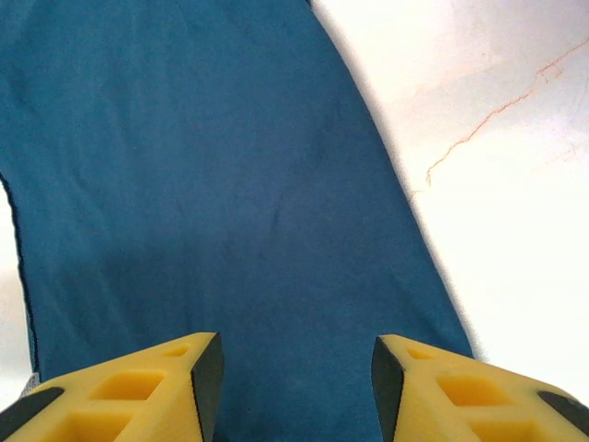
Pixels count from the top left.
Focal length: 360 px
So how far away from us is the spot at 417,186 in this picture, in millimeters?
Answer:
214 mm
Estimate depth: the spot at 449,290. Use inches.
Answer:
8.0 in
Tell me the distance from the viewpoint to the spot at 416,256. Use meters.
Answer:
0.210 m
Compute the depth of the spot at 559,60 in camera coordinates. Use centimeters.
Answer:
18.3 cm
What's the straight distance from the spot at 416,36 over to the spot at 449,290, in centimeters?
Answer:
15.2 cm
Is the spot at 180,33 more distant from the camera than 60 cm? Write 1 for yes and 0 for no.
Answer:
0
